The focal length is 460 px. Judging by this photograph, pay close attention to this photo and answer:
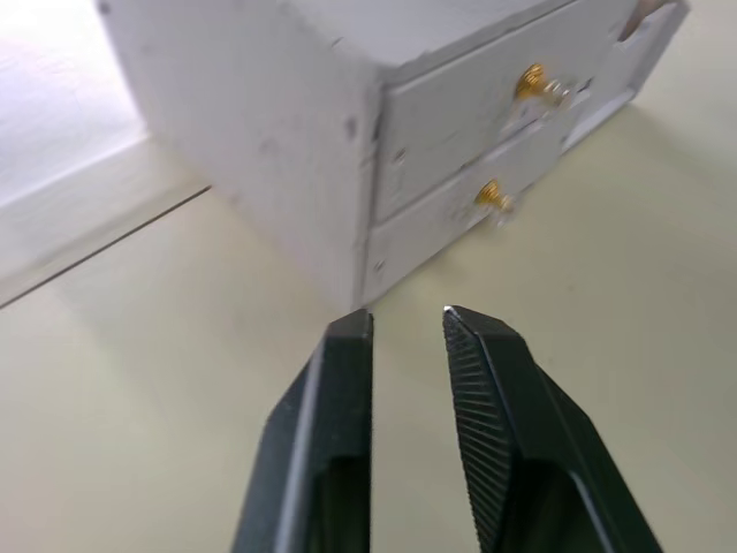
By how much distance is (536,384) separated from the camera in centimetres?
6.7

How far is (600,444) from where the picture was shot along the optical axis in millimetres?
62

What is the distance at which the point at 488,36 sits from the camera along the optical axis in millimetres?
127

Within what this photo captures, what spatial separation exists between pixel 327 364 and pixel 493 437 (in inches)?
1.04

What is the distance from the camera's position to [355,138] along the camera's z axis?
12.7cm

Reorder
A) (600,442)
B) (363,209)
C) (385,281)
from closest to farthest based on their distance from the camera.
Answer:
1. (600,442)
2. (363,209)
3. (385,281)

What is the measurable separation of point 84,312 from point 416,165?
0.537ft

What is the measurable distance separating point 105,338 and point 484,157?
0.584ft

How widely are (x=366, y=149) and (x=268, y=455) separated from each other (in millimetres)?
89

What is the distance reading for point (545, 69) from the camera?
160 mm

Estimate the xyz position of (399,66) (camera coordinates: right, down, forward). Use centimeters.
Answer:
(0.8, -5.0, 10.9)

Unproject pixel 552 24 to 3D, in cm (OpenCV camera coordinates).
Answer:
(6.0, -8.0, 14.5)

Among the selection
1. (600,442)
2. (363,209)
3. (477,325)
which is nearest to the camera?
(600,442)

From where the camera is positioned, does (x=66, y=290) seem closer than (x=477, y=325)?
No

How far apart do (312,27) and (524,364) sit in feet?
0.321

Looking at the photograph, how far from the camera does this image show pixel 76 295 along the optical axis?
211mm

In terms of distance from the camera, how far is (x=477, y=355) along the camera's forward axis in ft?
0.243

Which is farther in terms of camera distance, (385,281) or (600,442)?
(385,281)

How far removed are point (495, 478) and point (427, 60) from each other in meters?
0.097

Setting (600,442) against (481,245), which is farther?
(481,245)

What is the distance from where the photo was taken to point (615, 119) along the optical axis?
0.305m

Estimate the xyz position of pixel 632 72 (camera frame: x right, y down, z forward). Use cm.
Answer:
(17.2, -13.0, 29.0)

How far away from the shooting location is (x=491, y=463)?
6.6 cm
